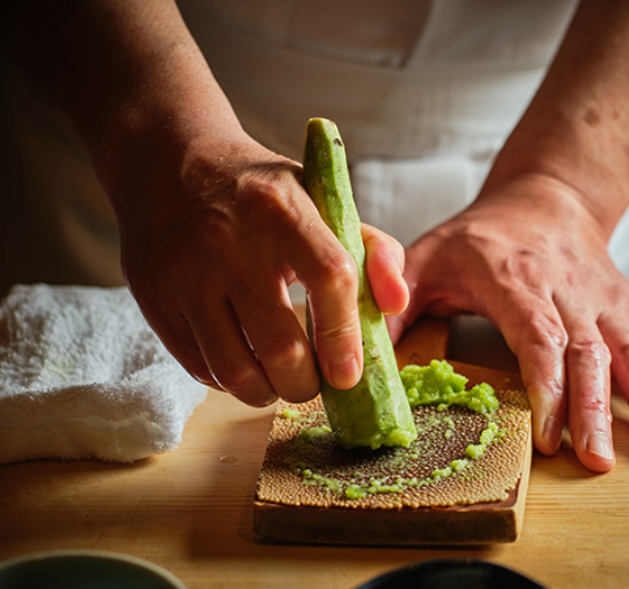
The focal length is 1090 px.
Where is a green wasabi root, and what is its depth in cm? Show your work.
Position in the image: (379, 373)
Edge pixels: (319, 119), (379, 446)
Apparent size = √((379 - 319)² + (446 - 119)²) = 332 px
Physical size ≈ 14.5 cm
Distance from the camera = focal length × physical size / apparent size = 1090 × 14.5 / 332 = 47.6 cm
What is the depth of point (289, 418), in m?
0.52
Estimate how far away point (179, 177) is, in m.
0.48
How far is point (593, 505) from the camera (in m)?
0.46
